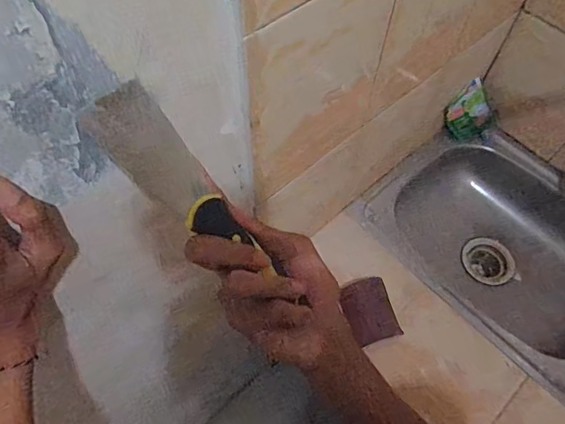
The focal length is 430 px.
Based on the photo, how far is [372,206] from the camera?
801mm

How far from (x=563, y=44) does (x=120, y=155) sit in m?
0.757

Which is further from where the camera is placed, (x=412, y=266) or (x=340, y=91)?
(x=412, y=266)

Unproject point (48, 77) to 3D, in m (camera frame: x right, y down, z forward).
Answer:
(-0.135, -0.077, 0.250)

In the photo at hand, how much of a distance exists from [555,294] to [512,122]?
1.156ft

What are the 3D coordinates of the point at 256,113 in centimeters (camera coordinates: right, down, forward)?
(-2.4, -9.1, 40.0)

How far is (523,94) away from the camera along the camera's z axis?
82.5 cm

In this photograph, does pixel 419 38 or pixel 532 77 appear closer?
pixel 419 38

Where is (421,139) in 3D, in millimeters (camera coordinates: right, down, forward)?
(303, -157, 933)

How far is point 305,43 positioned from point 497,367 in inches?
22.54

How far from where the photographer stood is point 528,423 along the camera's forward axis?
0.618 metres

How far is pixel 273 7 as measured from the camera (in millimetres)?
324

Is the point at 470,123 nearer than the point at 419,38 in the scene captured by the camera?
No

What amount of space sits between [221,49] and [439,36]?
37.8 centimetres

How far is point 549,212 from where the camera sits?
84.9 cm

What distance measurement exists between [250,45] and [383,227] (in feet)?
1.713

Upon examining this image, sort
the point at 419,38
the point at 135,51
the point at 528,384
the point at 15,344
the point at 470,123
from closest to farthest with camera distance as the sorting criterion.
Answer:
1. the point at 135,51
2. the point at 15,344
3. the point at 419,38
4. the point at 528,384
5. the point at 470,123

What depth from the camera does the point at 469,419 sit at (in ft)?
2.032

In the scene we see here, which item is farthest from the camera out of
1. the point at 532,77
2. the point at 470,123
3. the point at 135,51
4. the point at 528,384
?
the point at 470,123

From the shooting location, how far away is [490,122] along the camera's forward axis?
0.890 meters

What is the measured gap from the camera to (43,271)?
306 mm

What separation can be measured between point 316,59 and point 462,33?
331 millimetres

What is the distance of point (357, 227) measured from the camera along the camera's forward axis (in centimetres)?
79.3
